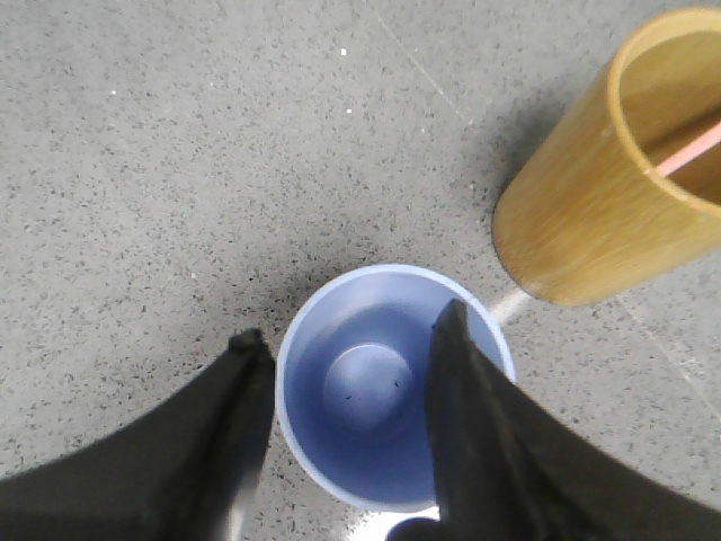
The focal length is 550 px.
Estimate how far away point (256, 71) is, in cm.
33.0
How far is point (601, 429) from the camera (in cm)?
28.0
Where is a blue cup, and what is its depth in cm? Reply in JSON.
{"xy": [356, 343], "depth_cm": 27.3}
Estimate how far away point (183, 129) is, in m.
0.32
